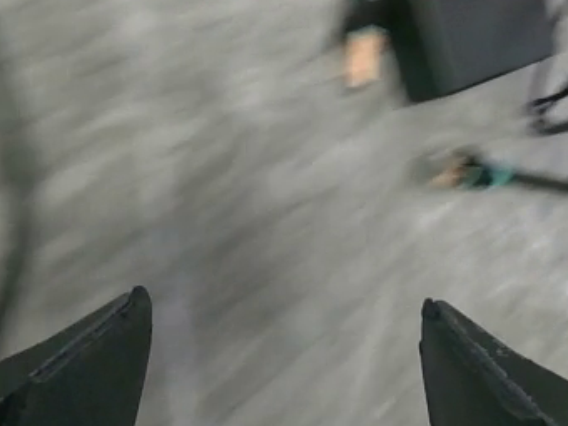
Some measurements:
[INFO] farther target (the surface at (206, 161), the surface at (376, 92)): The surface at (376, 92).
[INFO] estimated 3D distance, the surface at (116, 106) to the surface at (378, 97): 10.6 centimetres.
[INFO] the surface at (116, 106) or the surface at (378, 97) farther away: The surface at (378, 97).
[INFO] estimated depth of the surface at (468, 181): 27.6 centimetres.
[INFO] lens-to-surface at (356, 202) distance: 25.8 centimetres.
